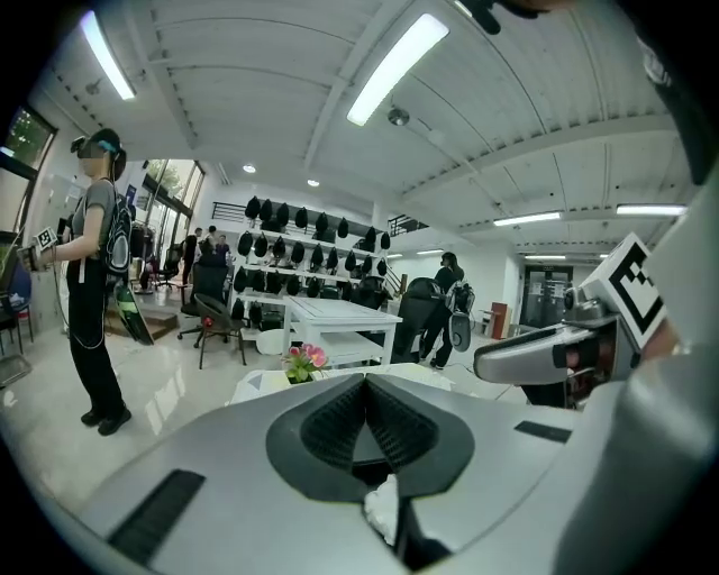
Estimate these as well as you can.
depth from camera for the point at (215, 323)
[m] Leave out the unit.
1.32

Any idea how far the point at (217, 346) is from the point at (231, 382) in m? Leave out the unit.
0.79

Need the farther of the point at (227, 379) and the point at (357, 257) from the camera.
point at (357, 257)

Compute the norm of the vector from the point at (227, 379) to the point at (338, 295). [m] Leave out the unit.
1.56

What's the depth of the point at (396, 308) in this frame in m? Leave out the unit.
2.85

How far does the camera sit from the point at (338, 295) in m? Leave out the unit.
2.26

